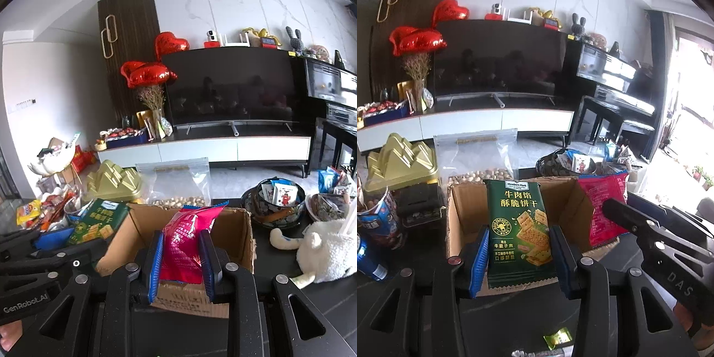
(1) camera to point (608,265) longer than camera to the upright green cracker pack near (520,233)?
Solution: yes
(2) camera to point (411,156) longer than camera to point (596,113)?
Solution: no
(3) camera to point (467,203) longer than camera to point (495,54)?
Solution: no
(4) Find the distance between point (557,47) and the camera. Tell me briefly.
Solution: Approximately 122.9 centimetres.
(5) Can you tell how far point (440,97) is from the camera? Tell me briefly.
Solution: 117.1 centimetres from the camera.
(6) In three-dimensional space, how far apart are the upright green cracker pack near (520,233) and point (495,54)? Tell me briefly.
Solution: My estimate is 150.9 centimetres.
